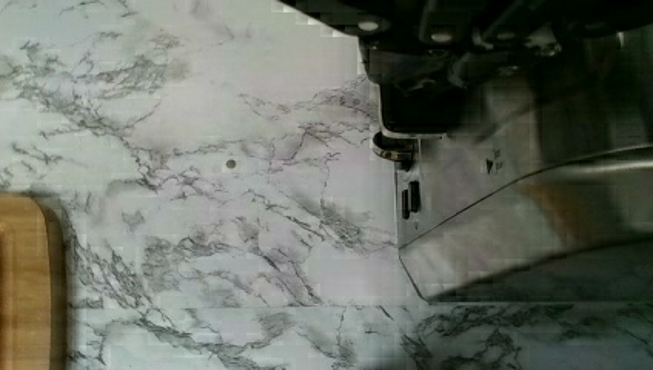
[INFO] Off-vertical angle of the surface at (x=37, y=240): 89 degrees
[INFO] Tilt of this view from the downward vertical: 18 degrees
